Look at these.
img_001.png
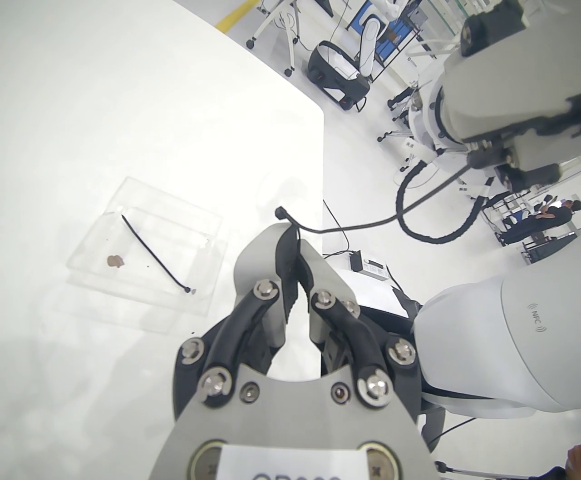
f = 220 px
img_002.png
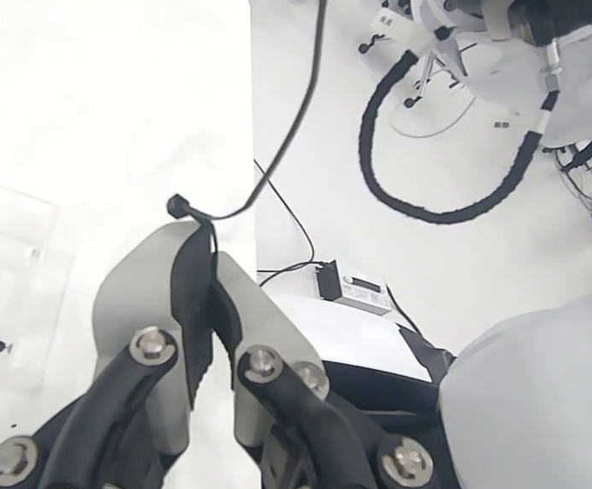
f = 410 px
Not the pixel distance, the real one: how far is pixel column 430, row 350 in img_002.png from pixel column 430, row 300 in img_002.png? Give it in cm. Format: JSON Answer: {"answer_cm": 94.4}
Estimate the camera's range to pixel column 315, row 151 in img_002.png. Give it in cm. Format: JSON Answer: {"answer_cm": 184.5}
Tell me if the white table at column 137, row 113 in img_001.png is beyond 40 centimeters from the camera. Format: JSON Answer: {"answer": false}
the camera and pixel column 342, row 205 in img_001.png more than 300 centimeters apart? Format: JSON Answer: {"answer": false}
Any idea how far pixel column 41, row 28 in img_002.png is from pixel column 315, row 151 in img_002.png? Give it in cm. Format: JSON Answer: {"answer_cm": 157.8}
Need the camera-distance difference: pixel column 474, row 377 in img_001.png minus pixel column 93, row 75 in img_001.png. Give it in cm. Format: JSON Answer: {"answer_cm": 8.0}
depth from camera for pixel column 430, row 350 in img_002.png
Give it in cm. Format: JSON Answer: {"answer_cm": 95.9}
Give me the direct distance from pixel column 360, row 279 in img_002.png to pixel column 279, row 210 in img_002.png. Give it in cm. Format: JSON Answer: {"answer_cm": 36.3}
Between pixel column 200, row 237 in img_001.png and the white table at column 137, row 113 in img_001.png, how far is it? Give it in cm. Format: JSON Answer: {"answer_cm": 18.9}
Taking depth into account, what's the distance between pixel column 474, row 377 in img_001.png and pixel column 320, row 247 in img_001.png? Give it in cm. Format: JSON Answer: {"answer_cm": 33.2}
